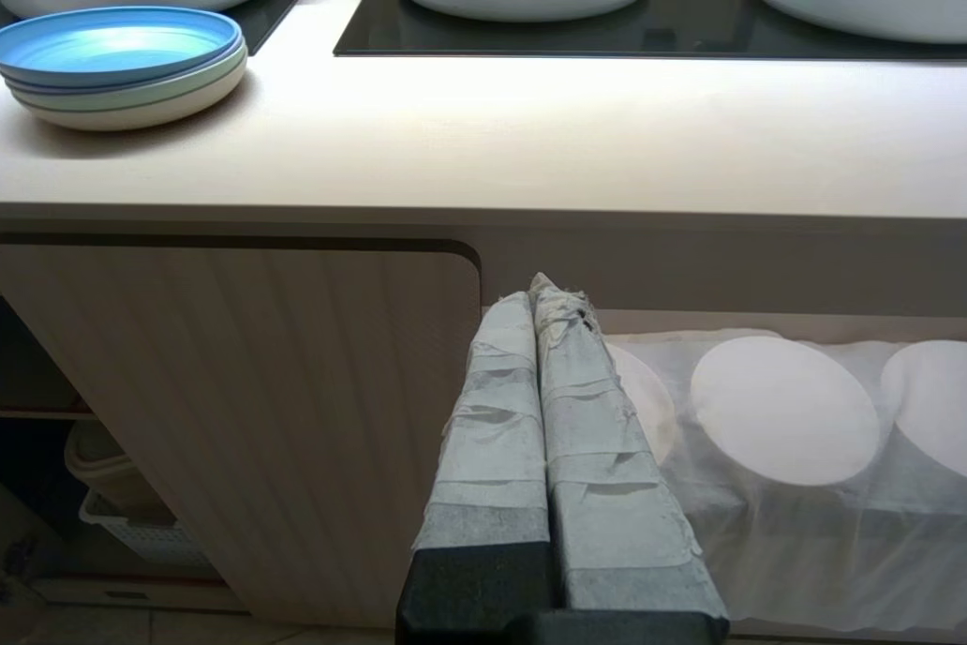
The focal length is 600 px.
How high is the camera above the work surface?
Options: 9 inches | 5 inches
9 inches
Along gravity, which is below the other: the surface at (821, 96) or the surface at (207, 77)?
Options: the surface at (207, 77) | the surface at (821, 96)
the surface at (821, 96)
